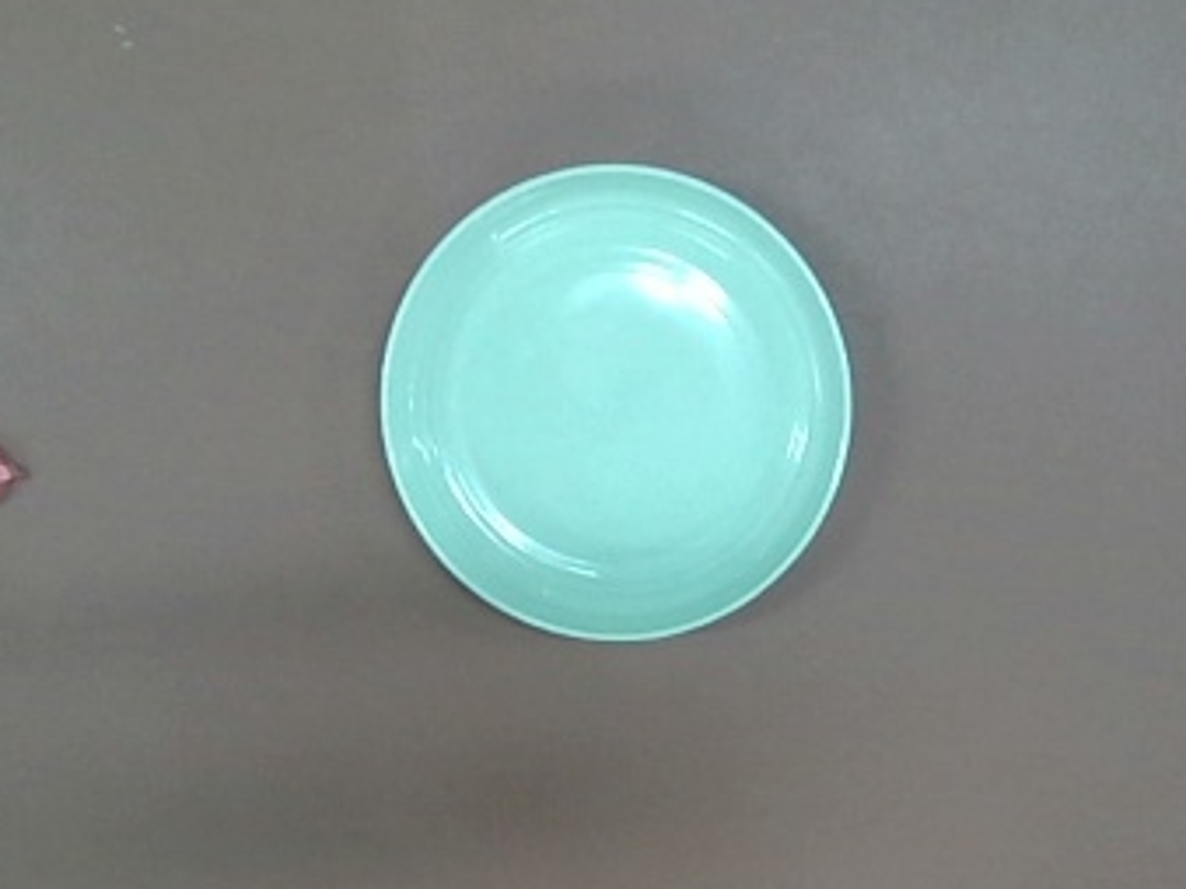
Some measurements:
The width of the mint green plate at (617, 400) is 19.7 centimetres.
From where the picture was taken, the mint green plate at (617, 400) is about 59.0 centimetres away.
